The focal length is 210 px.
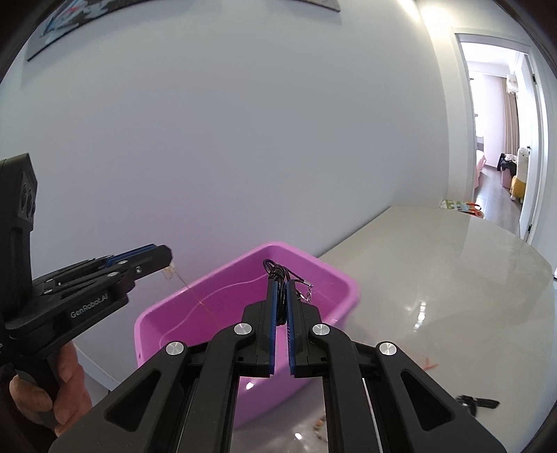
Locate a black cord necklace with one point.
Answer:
(278, 273)

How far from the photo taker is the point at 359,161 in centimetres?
68.5

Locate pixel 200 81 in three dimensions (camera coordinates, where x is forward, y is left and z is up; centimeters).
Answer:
(34.5, 16.8, 33.2)

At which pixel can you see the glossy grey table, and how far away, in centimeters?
(452, 271), 46.7 centimeters

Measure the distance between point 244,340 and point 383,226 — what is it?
2.630ft

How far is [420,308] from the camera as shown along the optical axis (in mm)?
413

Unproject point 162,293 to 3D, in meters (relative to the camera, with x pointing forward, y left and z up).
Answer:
(0.458, 0.286, -0.136)

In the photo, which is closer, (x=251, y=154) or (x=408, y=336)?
(x=408, y=336)

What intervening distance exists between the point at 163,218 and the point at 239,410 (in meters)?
0.395

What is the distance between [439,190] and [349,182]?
119.3 centimetres

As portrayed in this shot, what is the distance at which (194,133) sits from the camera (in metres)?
0.388

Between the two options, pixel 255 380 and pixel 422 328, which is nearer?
pixel 255 380

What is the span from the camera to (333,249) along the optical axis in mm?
707

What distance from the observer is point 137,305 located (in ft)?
1.394

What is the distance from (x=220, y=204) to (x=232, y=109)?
22.3cm

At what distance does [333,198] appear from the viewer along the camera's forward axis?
2.202 feet

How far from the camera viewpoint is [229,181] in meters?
0.474

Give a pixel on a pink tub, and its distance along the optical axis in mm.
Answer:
(334, 275), 347 mm

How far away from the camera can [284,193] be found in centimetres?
56.5

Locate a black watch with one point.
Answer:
(475, 404)

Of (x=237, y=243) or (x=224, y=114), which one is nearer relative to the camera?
(x=224, y=114)
